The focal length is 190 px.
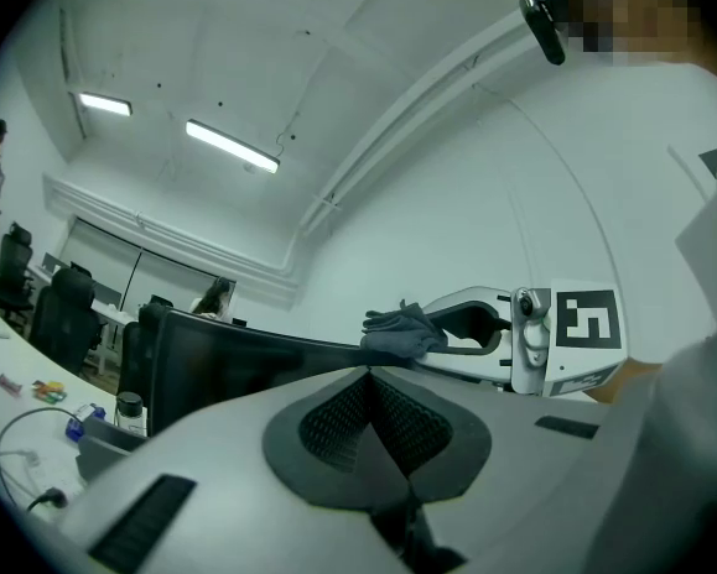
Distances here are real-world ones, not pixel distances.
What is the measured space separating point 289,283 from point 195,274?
168.6 centimetres

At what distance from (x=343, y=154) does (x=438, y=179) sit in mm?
1523

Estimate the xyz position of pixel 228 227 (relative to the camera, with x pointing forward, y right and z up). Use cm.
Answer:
(255.0, -206.5, 92.6)

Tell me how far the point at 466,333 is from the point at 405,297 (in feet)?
3.276

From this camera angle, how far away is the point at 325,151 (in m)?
2.101

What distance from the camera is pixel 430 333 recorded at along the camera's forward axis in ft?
0.559

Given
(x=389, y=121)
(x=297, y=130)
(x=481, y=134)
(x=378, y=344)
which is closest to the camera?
(x=378, y=344)

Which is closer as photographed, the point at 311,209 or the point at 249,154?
the point at 249,154

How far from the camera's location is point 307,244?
3.239 meters

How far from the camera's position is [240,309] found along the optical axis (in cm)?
279.1

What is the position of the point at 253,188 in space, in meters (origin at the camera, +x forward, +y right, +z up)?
(2.593, -1.726, 1.577)

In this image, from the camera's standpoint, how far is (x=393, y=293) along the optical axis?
129.0cm

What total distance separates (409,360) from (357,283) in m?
1.582

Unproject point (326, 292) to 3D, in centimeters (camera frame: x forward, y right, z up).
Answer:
(230.6, -40.0, -7.1)

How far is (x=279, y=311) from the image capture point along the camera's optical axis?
10.207ft

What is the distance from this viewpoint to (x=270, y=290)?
310.3cm

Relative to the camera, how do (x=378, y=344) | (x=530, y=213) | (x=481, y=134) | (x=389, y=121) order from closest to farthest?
(x=378, y=344) < (x=530, y=213) < (x=481, y=134) < (x=389, y=121)

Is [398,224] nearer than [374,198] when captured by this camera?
Yes

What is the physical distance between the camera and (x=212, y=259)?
2.569 m

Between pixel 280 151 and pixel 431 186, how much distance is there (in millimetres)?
2159

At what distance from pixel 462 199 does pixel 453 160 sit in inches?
17.40

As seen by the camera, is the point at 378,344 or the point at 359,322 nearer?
the point at 378,344

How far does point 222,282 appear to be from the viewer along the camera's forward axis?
166.9 centimetres
